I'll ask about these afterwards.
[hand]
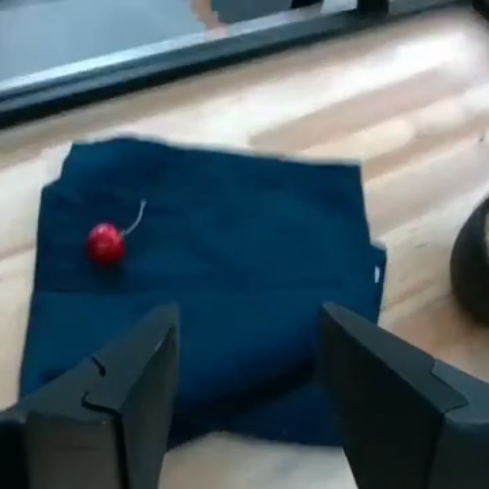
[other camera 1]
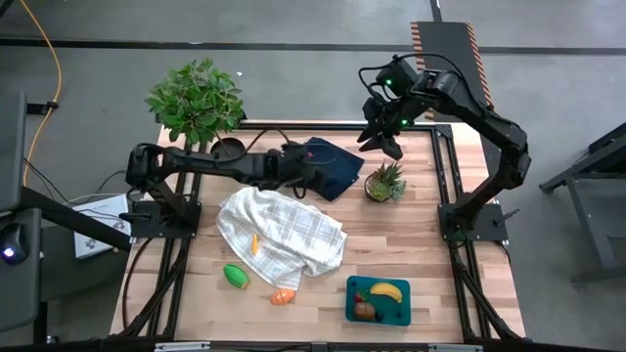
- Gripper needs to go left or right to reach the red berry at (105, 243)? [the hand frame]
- left
